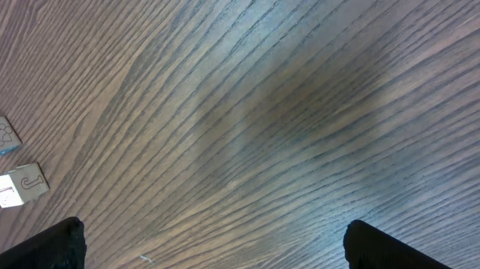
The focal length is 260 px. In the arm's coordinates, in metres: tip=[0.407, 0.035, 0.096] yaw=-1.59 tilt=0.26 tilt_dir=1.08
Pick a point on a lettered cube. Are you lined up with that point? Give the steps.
Lettered cube: pixel (20, 185)
Where the gripper would land: (254, 143)
Offset right in the picture ≈ -0.208 m
Offset up in the picture ≈ -0.052 m
Picture right, in the arm's axes = (cos(yaw), sin(yaw)) = (cos(-1.59), sin(-1.59)) = (-0.019, -1.000)
Picture up, in the arm's axes = (-sin(yaw), cos(yaw)) = (1.000, -0.019)
Move = offset right × picture right + offset up × picture up = -0.208 × (-0.019, -1.000) + (-0.052) × (1.000, -0.019) = (-0.048, 0.209) m
New position = tip + move = (0.407, 0.035) + (-0.048, 0.209) = (0.359, 0.244) m
Length of the move = √((-0.048)² + 0.209²) = 0.214 m
Lined up (within 0.02 m)? 0.214 ≥ 0.02, so no
